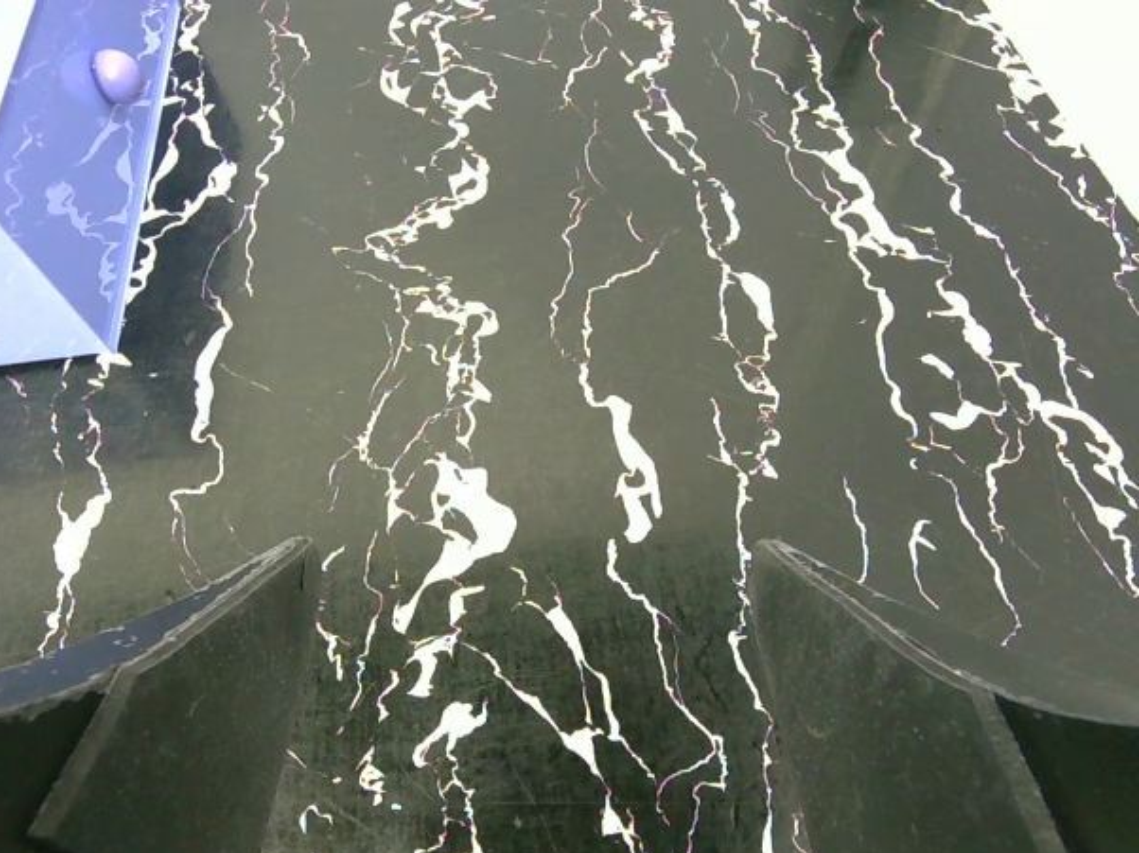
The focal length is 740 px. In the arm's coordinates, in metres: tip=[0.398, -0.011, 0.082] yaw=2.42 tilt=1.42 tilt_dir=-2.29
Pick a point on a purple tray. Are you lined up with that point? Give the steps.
Purple tray: at (38, 165)
Where the gripper would land if lowered straight down: (547, 659)
Gap right in the image ≈ -0.158 m
Gap up in the image ≈ 0.145 m
Image right, in the arm's axes = (cos(yaw), sin(yaw)) = (cos(2.42), sin(2.42)) = (-0.751, 0.661)
Image up, in the arm's axes = (-sin(yaw), cos(yaw)) = (-0.661, -0.751)
Move = gap right × image right + gap up × image up = -0.158 × (-0.751, 0.661) + 0.145 × (-0.661, -0.751) = (0.023, -0.213) m
Target = tip + move = (0.398, -0.011) + (0.023, -0.213) = (0.421, -0.224) m
Length of the move = √(0.023² + (-0.213)²) = 0.214 m
Lined up (within 0.02 m)? 0.214 ≥ 0.02, so no
